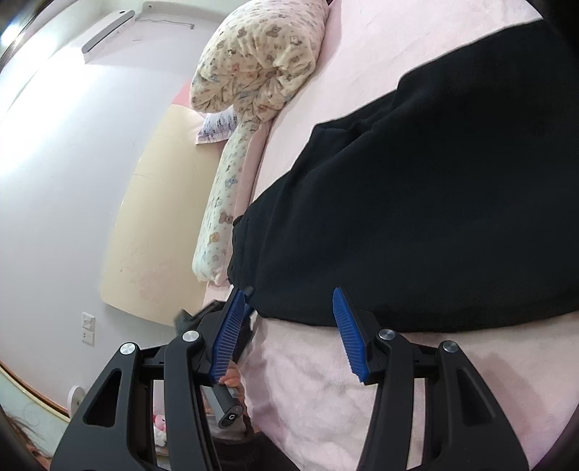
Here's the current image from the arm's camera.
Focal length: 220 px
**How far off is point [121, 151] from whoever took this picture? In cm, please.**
about 97.8 cm

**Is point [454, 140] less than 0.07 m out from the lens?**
no

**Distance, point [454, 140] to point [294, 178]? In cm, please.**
about 22.2 cm

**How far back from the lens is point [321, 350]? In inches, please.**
about 7.3 in

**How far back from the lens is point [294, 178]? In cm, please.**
about 30.5 cm

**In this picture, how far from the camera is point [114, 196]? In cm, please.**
about 93.8 cm

